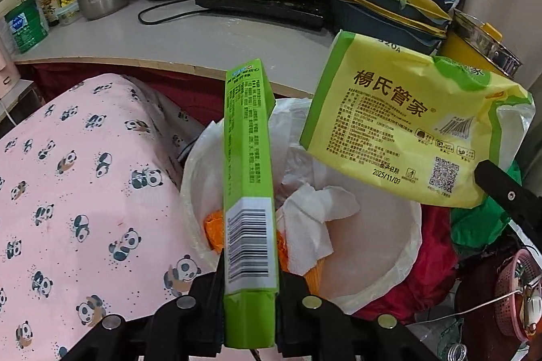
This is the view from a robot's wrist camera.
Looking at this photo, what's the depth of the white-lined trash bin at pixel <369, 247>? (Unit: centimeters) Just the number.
28.8
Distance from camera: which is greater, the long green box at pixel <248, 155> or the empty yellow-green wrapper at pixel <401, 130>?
empty yellow-green wrapper
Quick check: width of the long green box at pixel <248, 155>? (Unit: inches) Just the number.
0.8
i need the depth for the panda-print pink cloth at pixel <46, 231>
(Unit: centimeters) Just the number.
21.8
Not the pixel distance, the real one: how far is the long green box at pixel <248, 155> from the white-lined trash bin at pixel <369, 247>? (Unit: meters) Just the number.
0.261
